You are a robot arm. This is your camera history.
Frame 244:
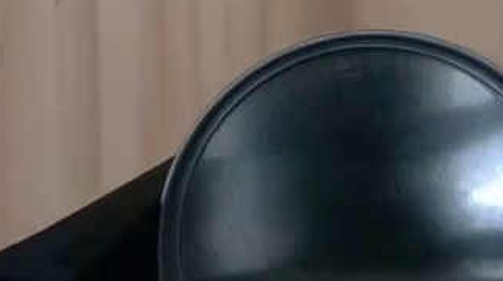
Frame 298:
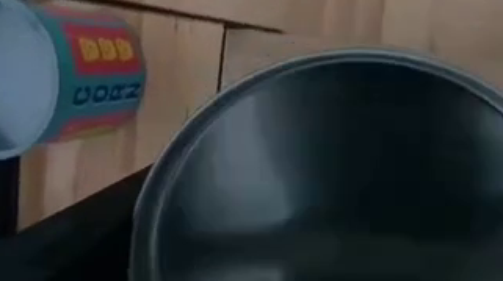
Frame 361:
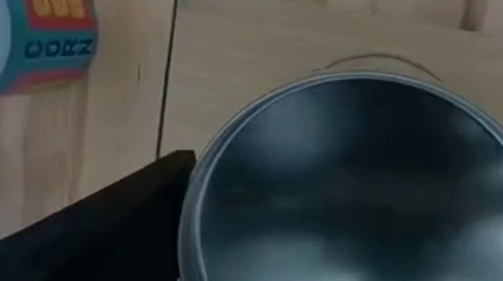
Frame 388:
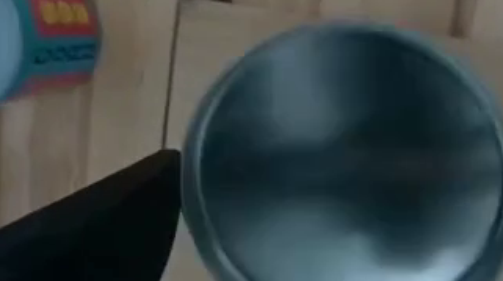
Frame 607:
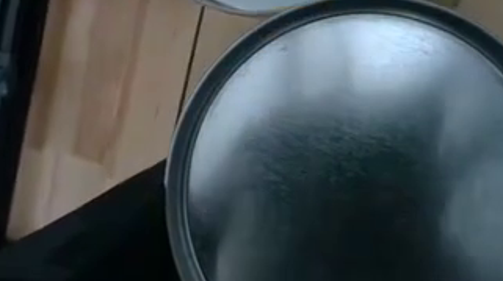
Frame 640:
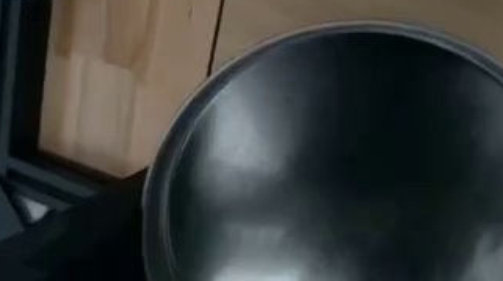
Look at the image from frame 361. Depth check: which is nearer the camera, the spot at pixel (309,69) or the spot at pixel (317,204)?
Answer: the spot at pixel (317,204)
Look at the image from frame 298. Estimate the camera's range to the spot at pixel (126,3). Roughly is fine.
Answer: about 25 cm
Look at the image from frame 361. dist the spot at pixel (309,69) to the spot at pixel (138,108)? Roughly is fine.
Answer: about 11 cm
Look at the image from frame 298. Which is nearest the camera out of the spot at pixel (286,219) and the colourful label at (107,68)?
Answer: the spot at pixel (286,219)
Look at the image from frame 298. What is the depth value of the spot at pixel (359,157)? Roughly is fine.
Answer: about 9 cm
